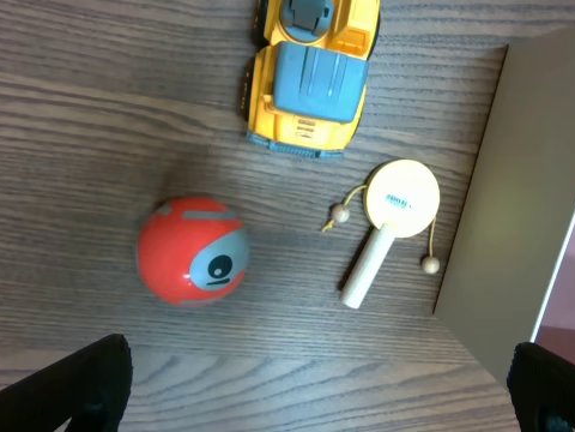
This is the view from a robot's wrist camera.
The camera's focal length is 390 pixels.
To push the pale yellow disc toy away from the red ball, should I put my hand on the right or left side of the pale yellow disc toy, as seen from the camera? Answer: Left.
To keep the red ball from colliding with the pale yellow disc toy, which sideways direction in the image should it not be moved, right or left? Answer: Right.
